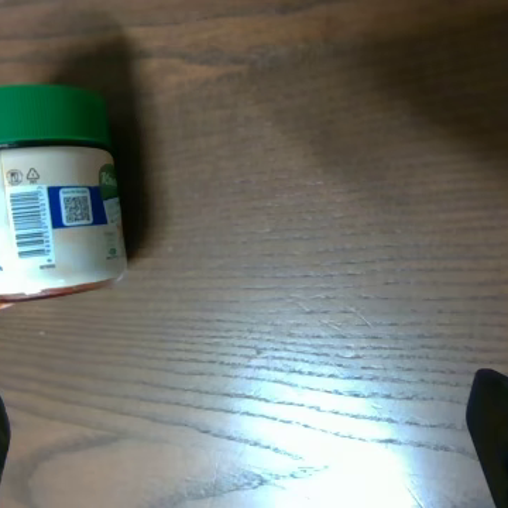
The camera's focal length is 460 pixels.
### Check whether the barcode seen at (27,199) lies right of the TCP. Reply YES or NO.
NO

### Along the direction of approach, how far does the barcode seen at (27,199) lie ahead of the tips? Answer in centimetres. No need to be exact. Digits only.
10

